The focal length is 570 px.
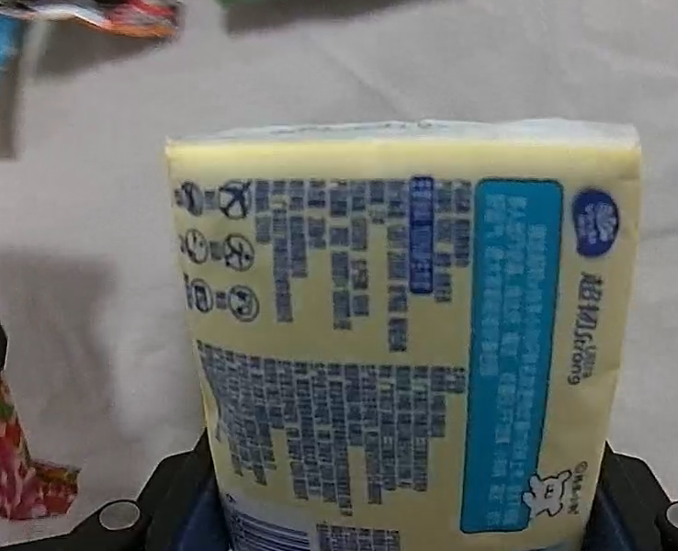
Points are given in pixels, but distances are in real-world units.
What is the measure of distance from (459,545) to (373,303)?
1.84 inches

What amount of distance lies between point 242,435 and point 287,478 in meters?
0.01

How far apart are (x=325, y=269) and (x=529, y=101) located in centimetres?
10.0

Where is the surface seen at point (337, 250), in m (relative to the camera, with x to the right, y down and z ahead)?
(0.000, -0.003, 0.074)

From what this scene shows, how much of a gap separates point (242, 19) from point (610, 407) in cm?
14.9

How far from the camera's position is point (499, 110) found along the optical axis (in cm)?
14.6

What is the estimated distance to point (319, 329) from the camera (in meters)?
0.08

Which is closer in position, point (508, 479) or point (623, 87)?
point (508, 479)

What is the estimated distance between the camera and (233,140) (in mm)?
74

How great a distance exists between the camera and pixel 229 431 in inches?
3.48

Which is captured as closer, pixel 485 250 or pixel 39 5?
pixel 485 250

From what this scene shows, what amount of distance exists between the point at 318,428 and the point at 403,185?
3.9 cm

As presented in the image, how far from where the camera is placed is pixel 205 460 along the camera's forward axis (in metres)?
0.10

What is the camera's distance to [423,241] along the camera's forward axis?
71 millimetres

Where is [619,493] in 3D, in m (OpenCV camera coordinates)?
(0.047, 0.038, 0.083)

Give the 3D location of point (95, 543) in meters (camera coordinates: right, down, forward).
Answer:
(-0.038, 0.041, 0.074)

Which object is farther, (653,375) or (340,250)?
(653,375)

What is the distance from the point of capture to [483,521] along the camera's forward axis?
0.278 feet

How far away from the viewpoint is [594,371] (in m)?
0.07

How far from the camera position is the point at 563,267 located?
0.07 metres
